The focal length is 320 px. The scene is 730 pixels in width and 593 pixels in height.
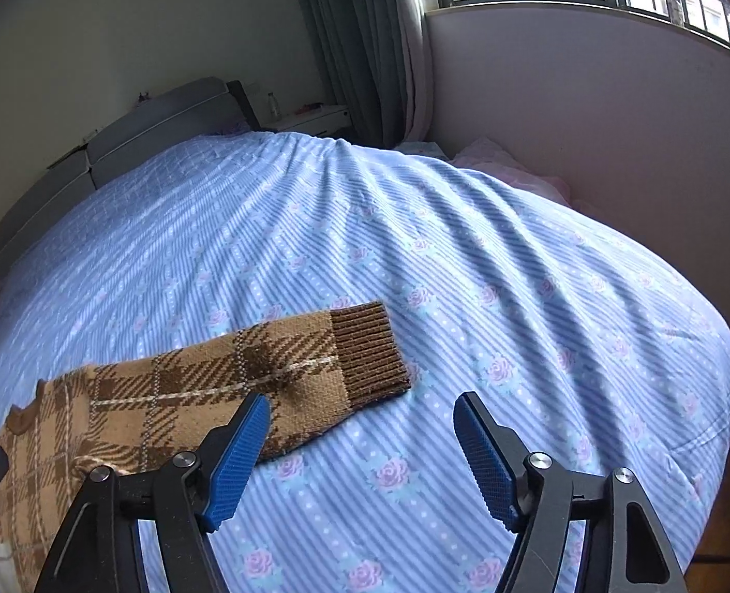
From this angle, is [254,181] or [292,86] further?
[292,86]

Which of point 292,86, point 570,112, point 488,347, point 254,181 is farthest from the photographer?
point 292,86

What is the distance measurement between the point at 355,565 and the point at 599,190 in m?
1.191

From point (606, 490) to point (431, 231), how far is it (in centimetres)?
29.6

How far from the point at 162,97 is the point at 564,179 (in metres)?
2.011

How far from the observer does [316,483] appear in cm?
17.1

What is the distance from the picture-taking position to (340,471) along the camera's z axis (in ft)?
0.573

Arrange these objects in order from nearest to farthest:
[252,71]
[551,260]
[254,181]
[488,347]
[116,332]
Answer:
[488,347] → [551,260] → [116,332] → [254,181] → [252,71]

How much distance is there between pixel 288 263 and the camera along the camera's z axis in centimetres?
32.9

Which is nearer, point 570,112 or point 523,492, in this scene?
point 523,492

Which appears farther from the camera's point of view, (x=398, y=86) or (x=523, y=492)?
(x=398, y=86)

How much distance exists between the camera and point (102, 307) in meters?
0.375

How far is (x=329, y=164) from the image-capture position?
550 mm

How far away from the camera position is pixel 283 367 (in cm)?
22.8

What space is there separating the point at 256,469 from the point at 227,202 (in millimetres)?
502

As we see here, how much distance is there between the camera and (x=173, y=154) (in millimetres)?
1127

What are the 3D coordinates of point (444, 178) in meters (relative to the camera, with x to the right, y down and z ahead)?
(0.115, -0.171, 0.429)

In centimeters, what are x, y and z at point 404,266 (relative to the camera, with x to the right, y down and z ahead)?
(3.6, -2.7, 28.7)

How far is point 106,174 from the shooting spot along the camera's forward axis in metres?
1.167

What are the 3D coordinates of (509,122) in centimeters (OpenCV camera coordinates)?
(56.8, -68.9, 102.3)

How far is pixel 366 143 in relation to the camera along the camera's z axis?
1.764 m

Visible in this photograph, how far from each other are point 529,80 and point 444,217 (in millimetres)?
969

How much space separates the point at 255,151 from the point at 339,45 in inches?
43.19
